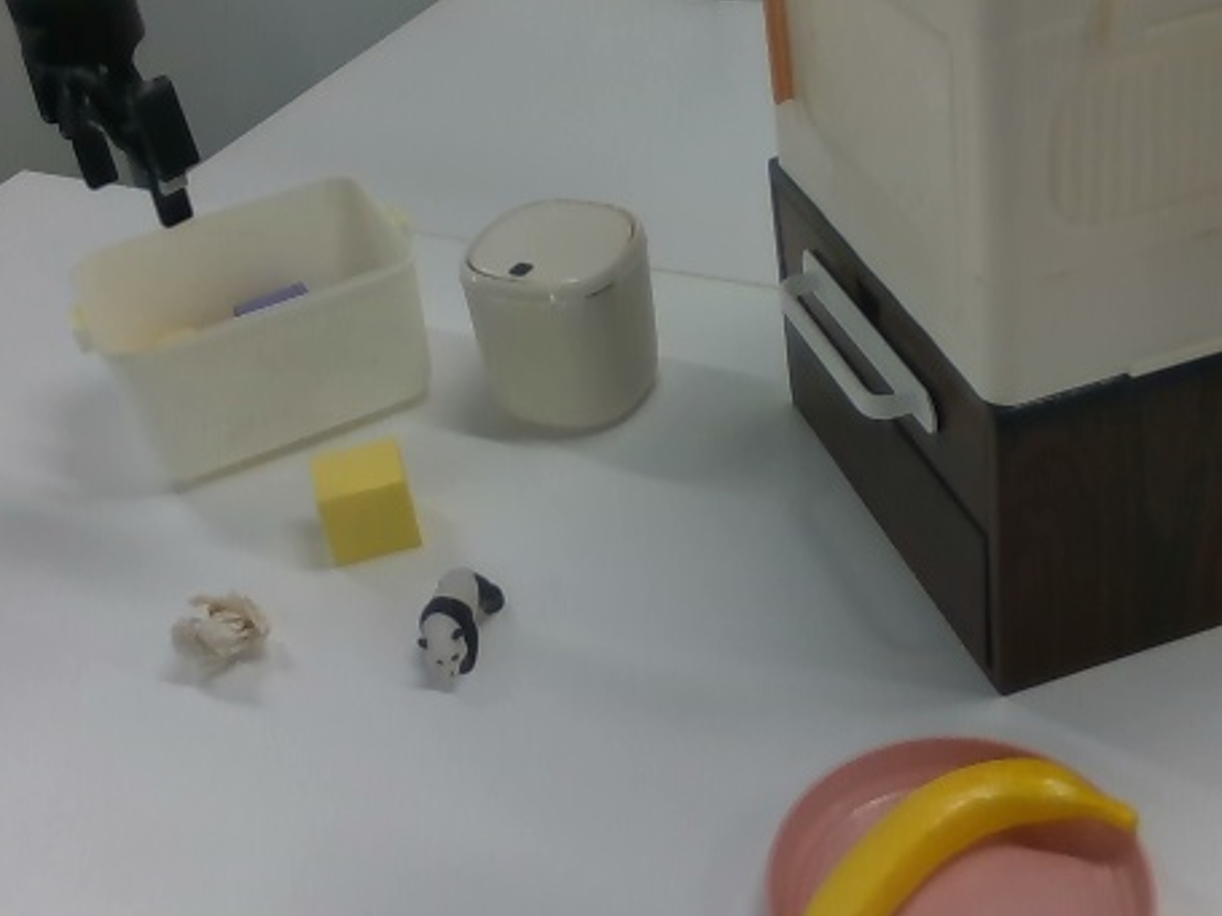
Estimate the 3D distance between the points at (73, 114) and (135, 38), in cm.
8.3
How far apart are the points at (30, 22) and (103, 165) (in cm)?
14.9
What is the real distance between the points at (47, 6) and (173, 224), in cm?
15.9
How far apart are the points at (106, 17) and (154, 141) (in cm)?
7.9
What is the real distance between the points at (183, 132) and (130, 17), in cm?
7.7
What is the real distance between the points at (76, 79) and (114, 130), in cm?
4.8
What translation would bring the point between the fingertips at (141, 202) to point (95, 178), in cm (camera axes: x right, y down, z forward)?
-3.7, -1.8, 1.8
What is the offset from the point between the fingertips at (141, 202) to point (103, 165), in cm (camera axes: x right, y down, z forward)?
-3.2, -2.8, 2.0
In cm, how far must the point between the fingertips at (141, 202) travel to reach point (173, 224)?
4.9
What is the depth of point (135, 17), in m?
1.021
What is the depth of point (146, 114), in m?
1.004
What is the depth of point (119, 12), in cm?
100.5
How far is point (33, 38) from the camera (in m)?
0.998
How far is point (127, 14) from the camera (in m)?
1.013
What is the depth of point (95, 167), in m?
1.117
